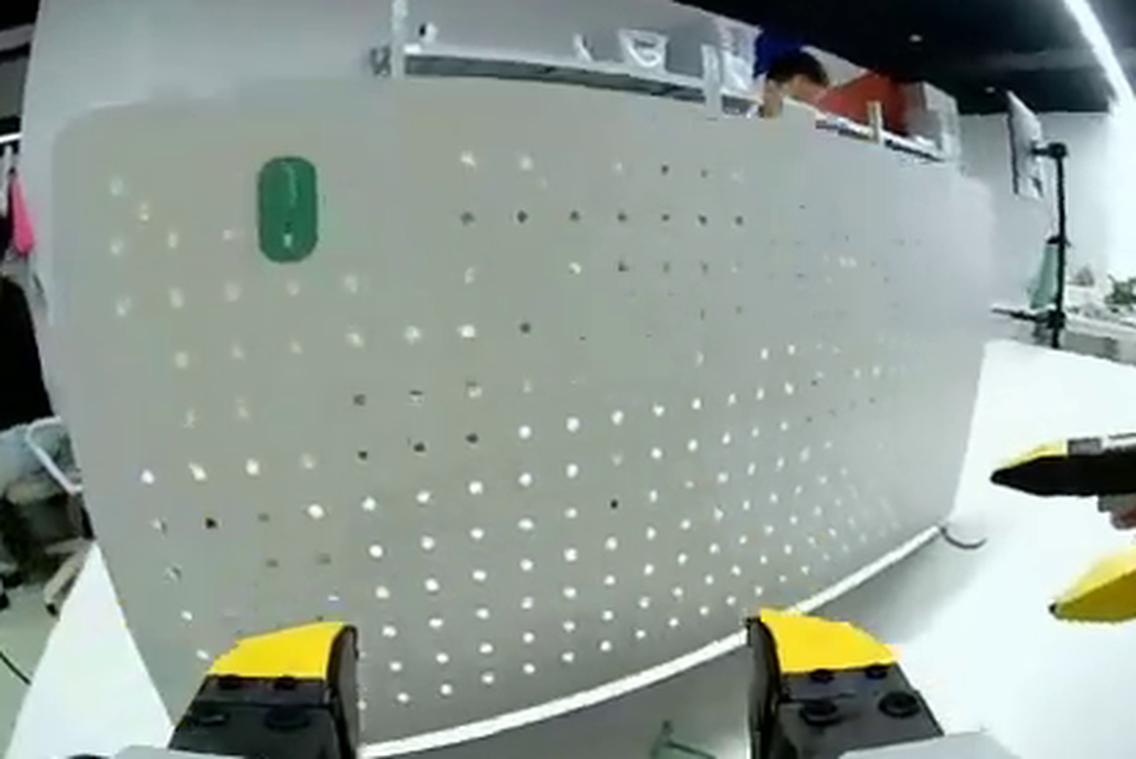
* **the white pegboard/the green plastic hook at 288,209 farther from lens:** the white pegboard
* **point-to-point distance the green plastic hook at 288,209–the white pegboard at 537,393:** 0.141 meters
